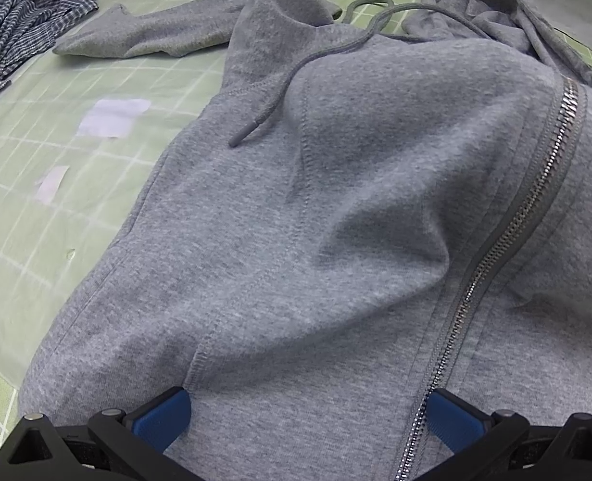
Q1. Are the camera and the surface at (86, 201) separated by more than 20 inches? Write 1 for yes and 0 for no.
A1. 0

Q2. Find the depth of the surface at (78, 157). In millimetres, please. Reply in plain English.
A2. The range from the camera to the surface at (78, 157) is 278 millimetres.

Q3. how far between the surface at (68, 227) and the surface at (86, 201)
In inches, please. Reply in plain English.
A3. Measured in 3D, the distance from the surface at (68, 227) to the surface at (86, 201) is 1.0 inches.

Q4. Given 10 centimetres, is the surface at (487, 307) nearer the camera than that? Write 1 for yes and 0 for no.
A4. 0

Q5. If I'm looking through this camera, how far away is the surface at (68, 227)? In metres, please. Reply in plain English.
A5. The surface at (68, 227) lies at roughly 0.244 metres from the camera.

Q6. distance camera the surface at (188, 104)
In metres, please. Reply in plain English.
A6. The distance from the camera to the surface at (188, 104) is 0.290 metres.

